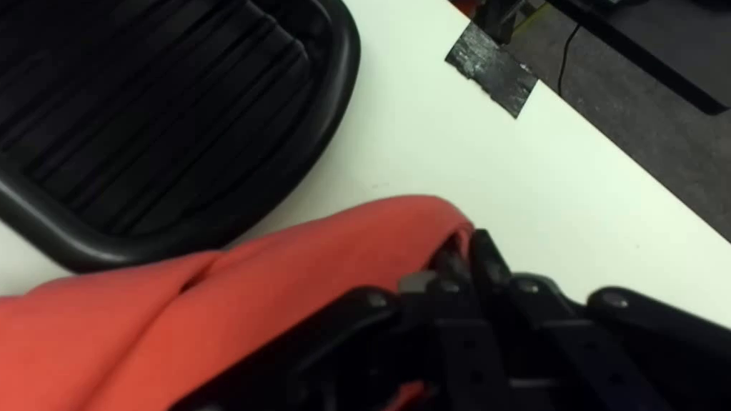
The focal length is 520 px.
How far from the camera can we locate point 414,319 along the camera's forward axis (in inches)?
4.86

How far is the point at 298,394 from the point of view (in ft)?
0.310

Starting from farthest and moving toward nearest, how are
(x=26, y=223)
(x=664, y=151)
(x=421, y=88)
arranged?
(x=664, y=151)
(x=421, y=88)
(x=26, y=223)

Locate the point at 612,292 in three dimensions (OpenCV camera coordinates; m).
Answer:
(0.058, 0.021, 0.125)

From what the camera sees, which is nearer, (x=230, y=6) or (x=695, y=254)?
(x=230, y=6)

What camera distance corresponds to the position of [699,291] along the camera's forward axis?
0.282 metres

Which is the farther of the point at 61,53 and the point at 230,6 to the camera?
the point at 230,6

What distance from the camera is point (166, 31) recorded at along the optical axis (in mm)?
220

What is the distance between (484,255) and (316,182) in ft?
0.323

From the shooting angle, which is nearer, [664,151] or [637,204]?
[637,204]

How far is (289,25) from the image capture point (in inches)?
9.33

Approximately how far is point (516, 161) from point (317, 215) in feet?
0.353

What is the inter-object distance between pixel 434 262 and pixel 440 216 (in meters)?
0.018

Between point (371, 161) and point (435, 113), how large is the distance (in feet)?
0.145

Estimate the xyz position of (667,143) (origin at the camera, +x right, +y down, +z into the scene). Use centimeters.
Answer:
(84.0, -17.4, 147.4)

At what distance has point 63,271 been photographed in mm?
184

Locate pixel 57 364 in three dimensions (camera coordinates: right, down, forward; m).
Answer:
(-0.078, 0.041, 0.133)

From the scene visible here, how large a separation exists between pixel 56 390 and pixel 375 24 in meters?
0.203

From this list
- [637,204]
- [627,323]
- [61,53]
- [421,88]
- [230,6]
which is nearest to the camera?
[627,323]

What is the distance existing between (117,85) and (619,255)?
0.813ft

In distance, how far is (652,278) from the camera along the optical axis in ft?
0.896

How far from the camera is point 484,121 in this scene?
26.4 cm

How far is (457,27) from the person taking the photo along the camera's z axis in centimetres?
27.4
